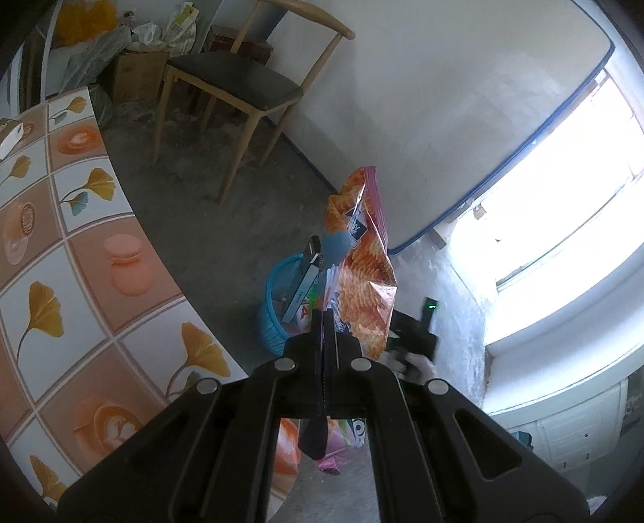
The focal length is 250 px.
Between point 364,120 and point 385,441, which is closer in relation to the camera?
point 385,441

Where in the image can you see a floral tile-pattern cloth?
[73, 250]

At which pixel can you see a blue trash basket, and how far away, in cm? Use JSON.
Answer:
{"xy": [271, 318], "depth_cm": 48.8}

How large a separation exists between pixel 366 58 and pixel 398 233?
0.85 m

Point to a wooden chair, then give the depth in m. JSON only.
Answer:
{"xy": [242, 89], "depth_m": 0.543}

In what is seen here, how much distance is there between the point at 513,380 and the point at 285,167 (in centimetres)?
173.5

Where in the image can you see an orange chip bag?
(362, 274)

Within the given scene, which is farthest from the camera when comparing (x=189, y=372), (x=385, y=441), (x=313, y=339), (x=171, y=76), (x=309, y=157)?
(x=309, y=157)

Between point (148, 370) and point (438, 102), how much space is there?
1.14 meters

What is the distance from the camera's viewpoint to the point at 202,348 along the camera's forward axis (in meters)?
0.17

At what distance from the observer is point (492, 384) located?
1.11 metres

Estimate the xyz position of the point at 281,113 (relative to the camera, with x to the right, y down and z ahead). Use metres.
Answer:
(-0.236, -0.796, 1.204)

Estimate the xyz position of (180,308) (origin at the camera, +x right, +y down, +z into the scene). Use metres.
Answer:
(-0.116, 0.042, 0.173)

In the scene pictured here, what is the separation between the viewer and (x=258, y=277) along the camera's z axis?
759 millimetres

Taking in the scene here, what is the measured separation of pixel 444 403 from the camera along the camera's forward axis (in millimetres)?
57

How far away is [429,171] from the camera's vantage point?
0.94 m

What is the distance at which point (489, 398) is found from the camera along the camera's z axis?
1.03 meters

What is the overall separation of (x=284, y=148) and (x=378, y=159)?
19.94 inches

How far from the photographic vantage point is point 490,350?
1.31 metres

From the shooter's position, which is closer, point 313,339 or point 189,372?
point 313,339

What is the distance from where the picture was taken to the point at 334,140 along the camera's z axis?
3.649 ft

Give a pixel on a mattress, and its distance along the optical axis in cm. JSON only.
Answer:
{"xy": [443, 101], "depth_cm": 77.9}
